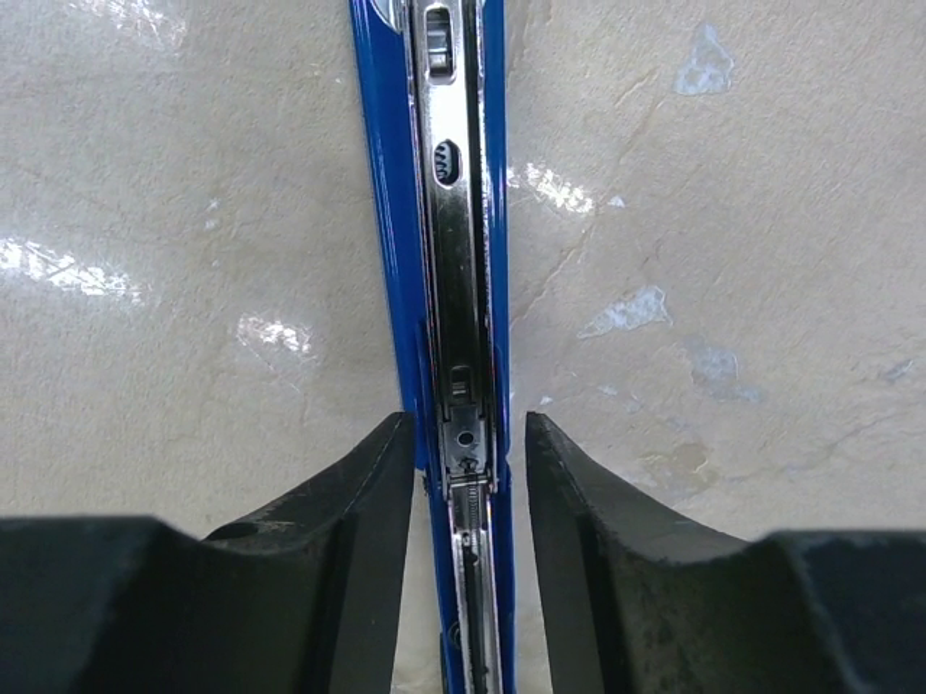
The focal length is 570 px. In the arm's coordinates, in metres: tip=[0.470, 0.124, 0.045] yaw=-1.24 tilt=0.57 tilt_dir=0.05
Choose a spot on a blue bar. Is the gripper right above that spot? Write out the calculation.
Blue bar: at (385, 217)
Where the gripper would land: (469, 424)
Gap right in the image ~ -0.019 m
Gap up in the image ~ 0.051 m
Image right, in the arm's axes = (cos(yaw), sin(yaw)) = (cos(-1.24), sin(-1.24)) = (0.325, -0.946)
Image up, in the arm's axes = (-sin(yaw), cos(yaw)) = (0.946, 0.325)
Move = gap right * image right + gap up * image up = -0.019 * (0.325, -0.946) + 0.051 * (0.946, 0.325) = (0.042, 0.035) m
New position = tip + move = (0.470, 0.124) + (0.042, 0.035) = (0.512, 0.159) m
Distance to move = sqrt(0.042**2 + 0.035**2) = 0.055 m
Lined up (within 0.02 m)? 0.055 >= 0.02, so no
